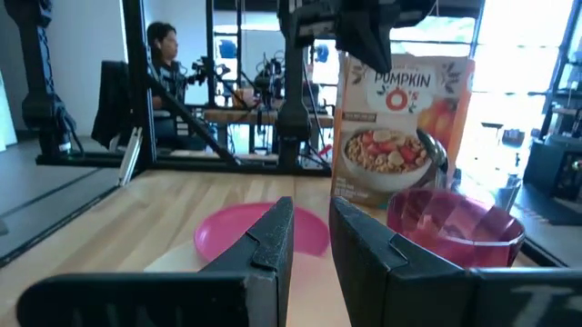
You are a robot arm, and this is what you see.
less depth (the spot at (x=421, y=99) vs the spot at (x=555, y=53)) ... The spot at (x=421, y=99).
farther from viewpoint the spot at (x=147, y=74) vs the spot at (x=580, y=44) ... The spot at (x=580, y=44).
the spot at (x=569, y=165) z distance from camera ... 3.127 metres.
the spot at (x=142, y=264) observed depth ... 0.428 metres.
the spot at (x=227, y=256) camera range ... 0.064 metres.
